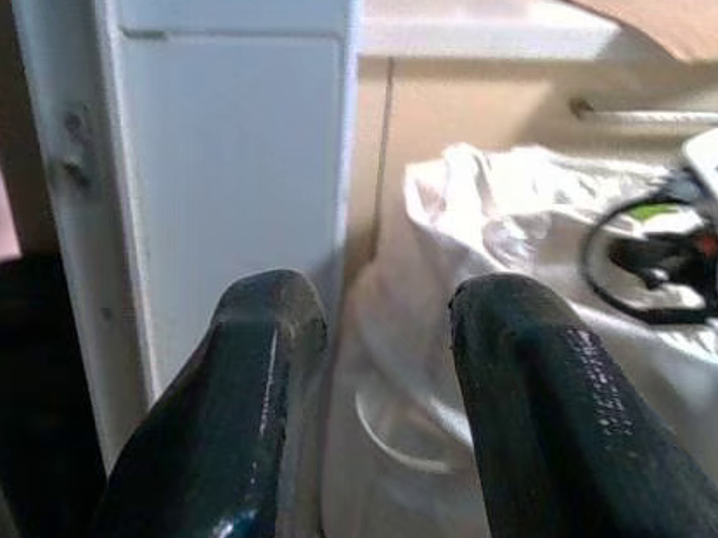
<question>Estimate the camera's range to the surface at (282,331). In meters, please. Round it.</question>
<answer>Around 0.07m.</answer>
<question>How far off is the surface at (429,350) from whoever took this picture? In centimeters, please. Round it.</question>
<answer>Around 43cm.</answer>
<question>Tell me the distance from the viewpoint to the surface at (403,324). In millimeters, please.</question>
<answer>Around 439mm.</answer>
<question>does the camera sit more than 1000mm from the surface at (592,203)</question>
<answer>No.</answer>
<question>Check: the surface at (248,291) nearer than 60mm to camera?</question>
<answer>No.</answer>
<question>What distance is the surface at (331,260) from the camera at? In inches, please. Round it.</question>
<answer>Around 19in.</answer>
